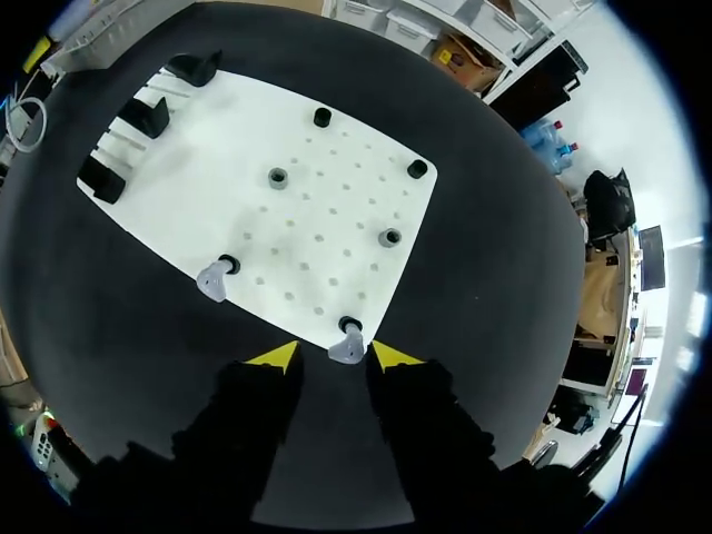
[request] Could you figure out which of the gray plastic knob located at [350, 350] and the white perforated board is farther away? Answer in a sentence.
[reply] It's the white perforated board.
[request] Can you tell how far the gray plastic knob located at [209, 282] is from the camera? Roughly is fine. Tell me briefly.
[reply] Roughly 10 centimetres.
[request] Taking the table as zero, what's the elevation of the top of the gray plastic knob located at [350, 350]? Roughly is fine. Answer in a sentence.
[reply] It reaches 4 centimetres.
